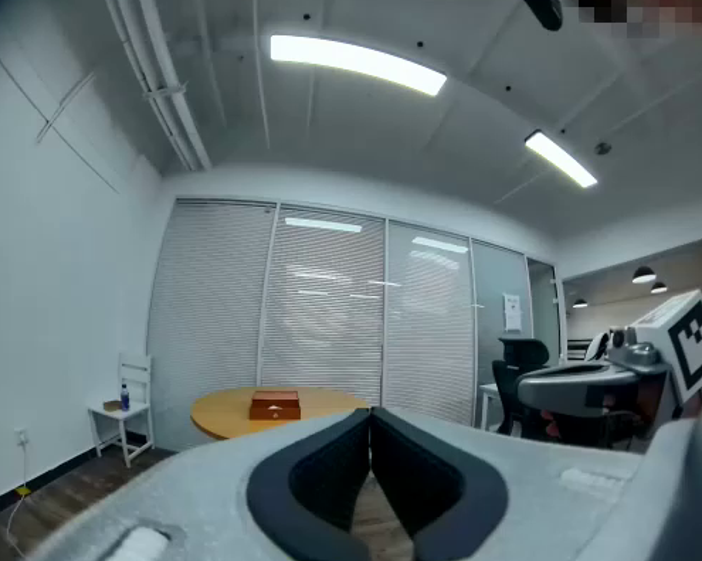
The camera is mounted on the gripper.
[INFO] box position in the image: (274, 404)
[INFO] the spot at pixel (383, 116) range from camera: 2.34 meters
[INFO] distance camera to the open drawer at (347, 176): can't see any open drawer
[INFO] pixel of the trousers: not found
